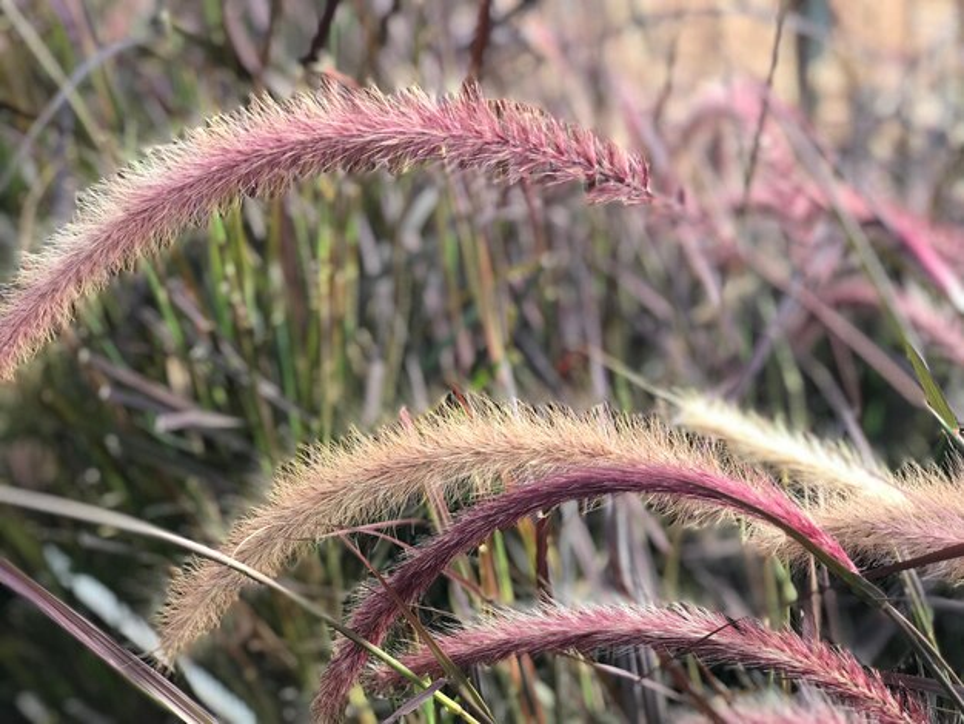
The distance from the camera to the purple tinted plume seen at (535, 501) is 0.52 meters.
